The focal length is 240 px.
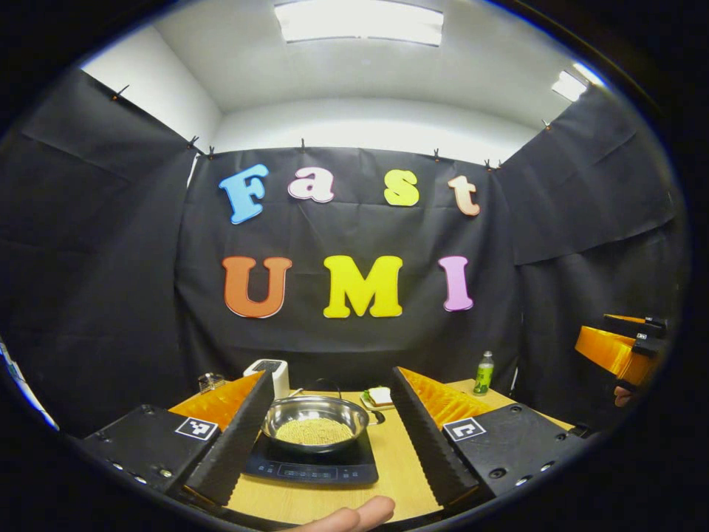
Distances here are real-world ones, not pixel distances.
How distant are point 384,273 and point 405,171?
0.616 m

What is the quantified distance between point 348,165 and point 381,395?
1.150 metres

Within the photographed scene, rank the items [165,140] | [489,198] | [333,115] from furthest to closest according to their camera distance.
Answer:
[333,115], [489,198], [165,140]

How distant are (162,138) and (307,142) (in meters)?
0.830

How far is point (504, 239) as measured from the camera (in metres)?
1.056

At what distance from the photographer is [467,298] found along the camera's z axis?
3.238ft

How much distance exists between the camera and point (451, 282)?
1004 mm

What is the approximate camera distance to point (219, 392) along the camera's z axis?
0.101 meters

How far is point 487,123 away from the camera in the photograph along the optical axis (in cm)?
157.7

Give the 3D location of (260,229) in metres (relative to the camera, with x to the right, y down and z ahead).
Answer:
(-0.417, -0.187, 0.980)

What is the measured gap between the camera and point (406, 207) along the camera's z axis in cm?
108.0

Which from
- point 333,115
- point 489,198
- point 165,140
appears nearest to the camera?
point 165,140

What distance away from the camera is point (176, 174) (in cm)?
84.8

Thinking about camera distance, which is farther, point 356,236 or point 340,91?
point 340,91

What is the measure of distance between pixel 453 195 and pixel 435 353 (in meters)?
0.886

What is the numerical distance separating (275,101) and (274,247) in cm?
219.0

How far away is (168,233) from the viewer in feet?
2.690

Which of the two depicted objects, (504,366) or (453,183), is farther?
(453,183)

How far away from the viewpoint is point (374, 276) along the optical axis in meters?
1.001

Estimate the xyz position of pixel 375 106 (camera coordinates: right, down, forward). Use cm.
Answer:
(24.6, -180.1, 185.0)

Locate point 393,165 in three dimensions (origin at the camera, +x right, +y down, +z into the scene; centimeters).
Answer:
(20.9, -59.3, 111.7)

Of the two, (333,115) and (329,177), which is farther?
(333,115)

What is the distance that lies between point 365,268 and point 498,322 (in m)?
0.700
